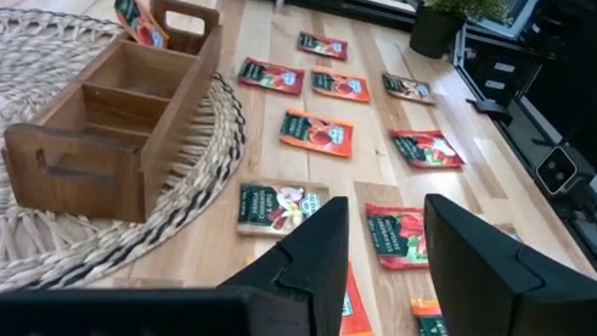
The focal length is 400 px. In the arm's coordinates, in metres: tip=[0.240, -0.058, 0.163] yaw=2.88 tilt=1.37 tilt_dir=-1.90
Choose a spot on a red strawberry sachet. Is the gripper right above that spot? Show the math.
Red strawberry sachet: at (395, 223)
Where the gripper would land: below the image
Offset right in the image: about 0.074 m
Offset up in the image: about 0.174 m
Image right, in the arm's axes = (cos(yaw), sin(yaw)) = (cos(2.88), sin(2.88)) = (-0.966, 0.259)
Image up, in the arm's axes = (-sin(yaw), cos(yaw)) = (-0.259, -0.966)
Move = offset right * image right + offset up * image up = 0.074 * (-0.966, 0.259) + 0.174 * (-0.259, -0.966) = (-0.117, -0.149) m
New position = tip + move = (0.240, -0.058) + (-0.117, -0.149) = (0.123, -0.207) m
Length of the move = sqrt((-0.117)^2 + (-0.149)^2) = 0.189 m
Lined up (within 0.02 m)? 0.189 >= 0.02, so no
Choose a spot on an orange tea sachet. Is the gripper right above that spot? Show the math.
Orange tea sachet: at (311, 132)
Where the gripper would land: below the image
Offset right in the image: about -0.013 m
Offset up in the image: about 0.276 m
Image right, in the arm's axes = (cos(yaw), sin(yaw)) = (cos(2.88), sin(2.88)) = (-0.966, 0.259)
Image up, in the arm's axes = (-sin(yaw), cos(yaw)) = (-0.259, -0.966)
Move = offset right * image right + offset up * image up = -0.013 * (-0.966, 0.259) + 0.276 * (-0.259, -0.966) = (-0.059, -0.270) m
New position = tip + move = (0.240, -0.058) + (-0.059, -0.270) = (0.181, -0.328) m
Length of the move = sqrt((-0.059)^2 + (-0.270)^2) = 0.276 m
Lined up (within 0.02 m)? 0.276 >= 0.02, so no
